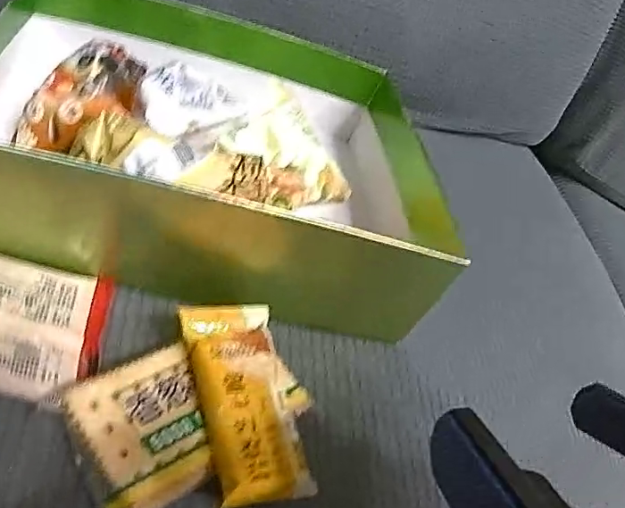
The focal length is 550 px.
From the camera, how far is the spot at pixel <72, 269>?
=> 23.9cm
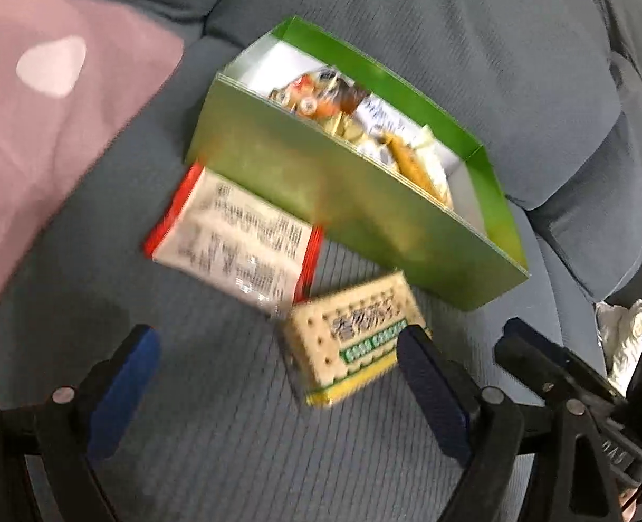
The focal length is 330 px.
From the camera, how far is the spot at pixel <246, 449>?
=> 13.4cm
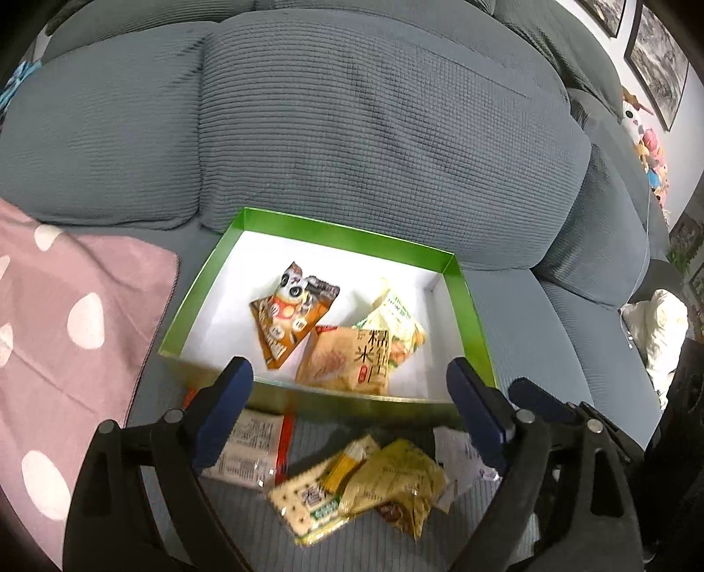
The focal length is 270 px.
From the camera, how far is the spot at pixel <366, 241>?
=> 31.4cm
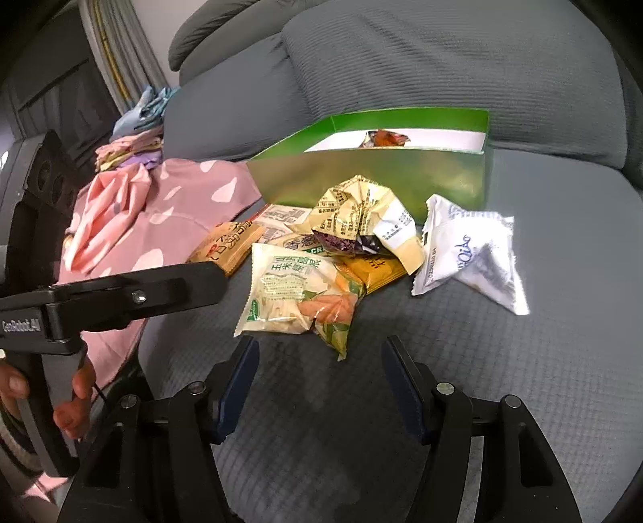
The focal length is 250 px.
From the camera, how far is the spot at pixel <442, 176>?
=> 15.3cm
